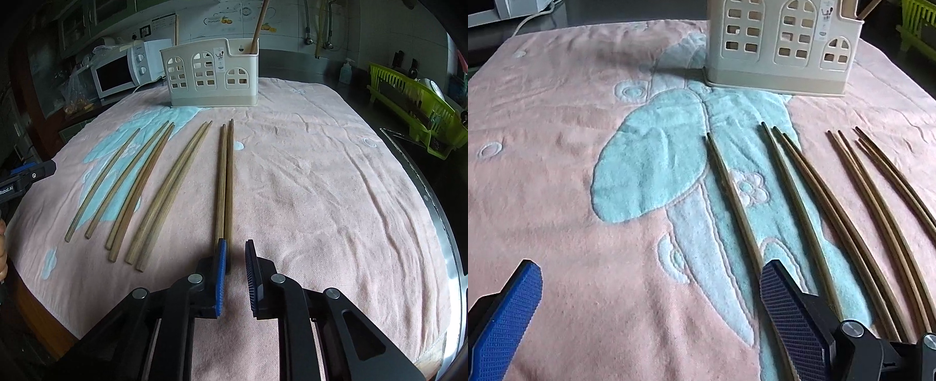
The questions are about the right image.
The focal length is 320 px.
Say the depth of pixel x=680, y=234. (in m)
Looking through the camera, pixel x=680, y=234 is about 0.212 meters away.
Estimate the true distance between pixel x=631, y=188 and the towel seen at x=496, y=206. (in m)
A string stretched from pixel x=631, y=188 to the towel seen at x=496, y=206 would measure 0.108 meters.
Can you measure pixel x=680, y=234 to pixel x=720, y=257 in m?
As the crow flies, pixel x=680, y=234 to pixel x=720, y=257 is 0.032 meters.
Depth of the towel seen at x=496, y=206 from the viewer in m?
From where the picture was taken, the towel seen at x=496, y=206 is about 0.205 meters away.
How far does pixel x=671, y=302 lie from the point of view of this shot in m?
The estimated depth of pixel x=671, y=302 from the camera is 0.175 meters.
